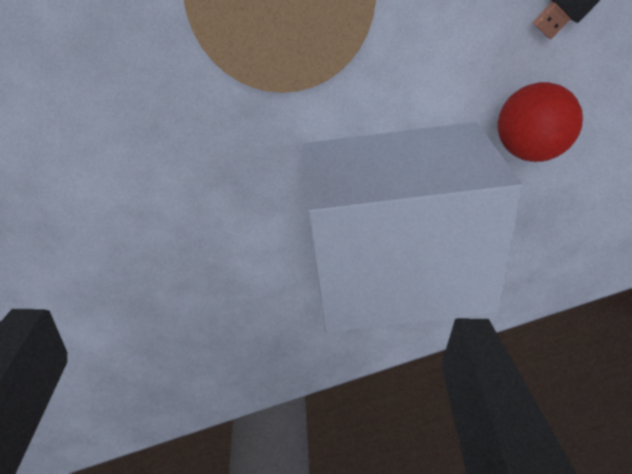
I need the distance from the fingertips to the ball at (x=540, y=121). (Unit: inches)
7.5 in
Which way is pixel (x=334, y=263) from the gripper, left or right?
right
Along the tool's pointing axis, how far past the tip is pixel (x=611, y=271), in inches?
7.4 in
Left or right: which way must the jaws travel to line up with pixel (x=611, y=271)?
right
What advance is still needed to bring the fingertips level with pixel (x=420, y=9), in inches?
7.0 in
